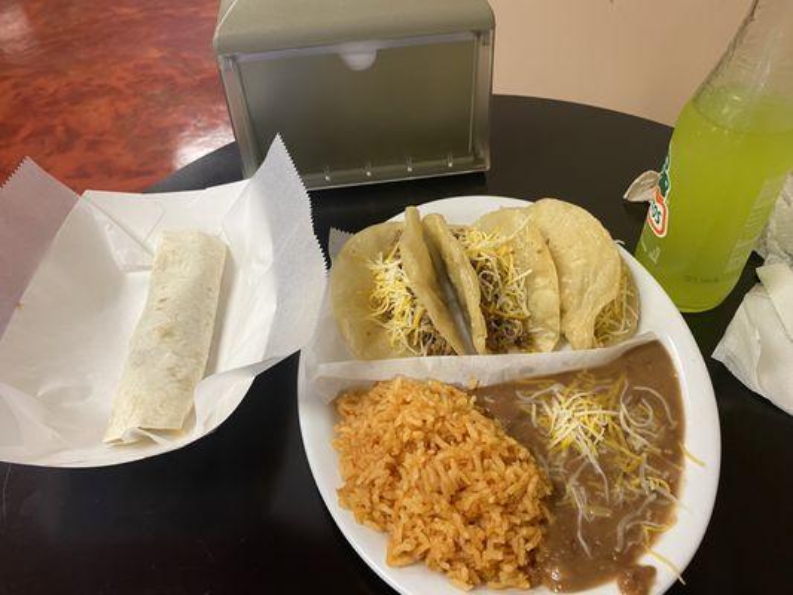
> Does the fried taco at [392, 295] measure wider than 16cm across? Write 1 for yes and 0 for no.
0
> Does the flour tortilla wrap at [170, 338] measure wider than 2cm across? Write 1 for yes and 0 for no.
1
> What is the depth value of the fried taco at [392, 295]? Answer in a sentence.
The camera is separated from the fried taco at [392, 295] by 53.1cm.
